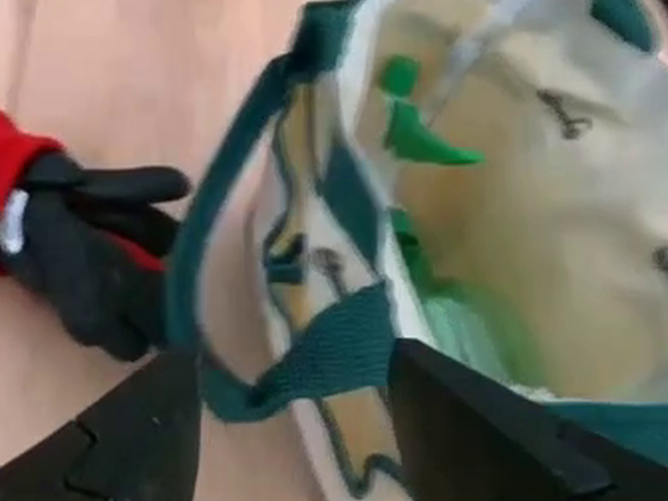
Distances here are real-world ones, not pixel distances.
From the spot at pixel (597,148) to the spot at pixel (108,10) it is 28.7 cm.
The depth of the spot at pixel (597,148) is 25.2 cm.
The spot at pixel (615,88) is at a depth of 24.7 cm.
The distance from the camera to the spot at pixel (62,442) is 6.5 cm.
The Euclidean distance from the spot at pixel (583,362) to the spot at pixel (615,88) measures 10.0 cm.
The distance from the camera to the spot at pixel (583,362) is 25.8 cm.
